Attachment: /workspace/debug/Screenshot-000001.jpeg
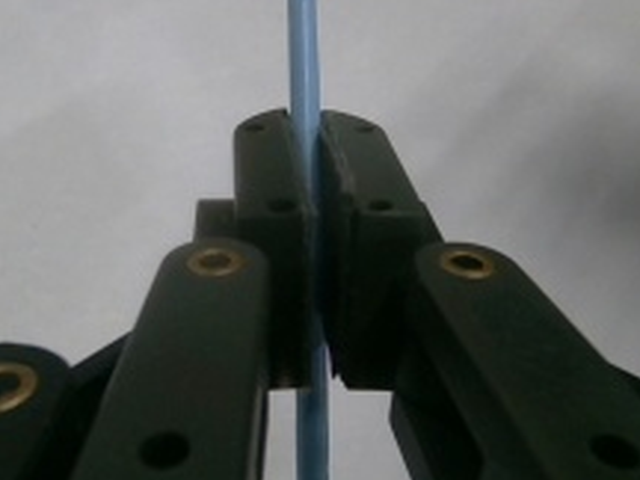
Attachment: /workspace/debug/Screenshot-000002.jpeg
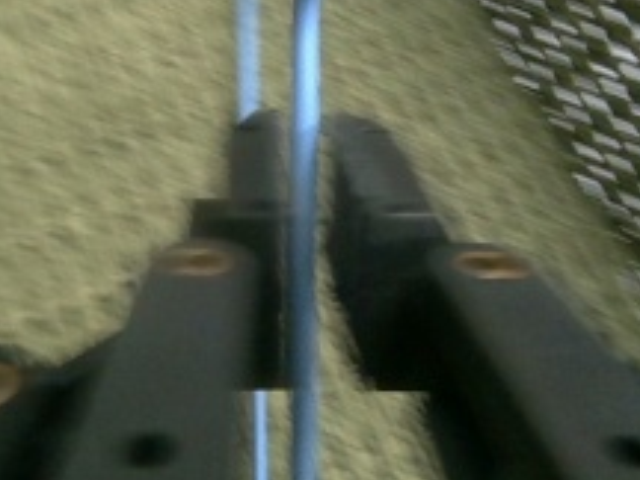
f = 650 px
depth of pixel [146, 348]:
0.064 m
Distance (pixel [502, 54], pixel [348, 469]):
0.171 m
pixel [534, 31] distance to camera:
0.251 m
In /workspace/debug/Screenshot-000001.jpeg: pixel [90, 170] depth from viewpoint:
0.168 m
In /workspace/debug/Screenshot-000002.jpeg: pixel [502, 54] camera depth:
0.262 m
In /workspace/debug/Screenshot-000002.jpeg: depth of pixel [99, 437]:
0.053 m
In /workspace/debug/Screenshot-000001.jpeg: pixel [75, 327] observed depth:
0.151 m
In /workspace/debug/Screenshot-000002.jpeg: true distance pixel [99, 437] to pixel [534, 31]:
0.241 m
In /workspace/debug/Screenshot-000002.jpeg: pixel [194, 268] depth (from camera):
0.079 m
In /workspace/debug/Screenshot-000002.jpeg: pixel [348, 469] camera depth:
0.187 m
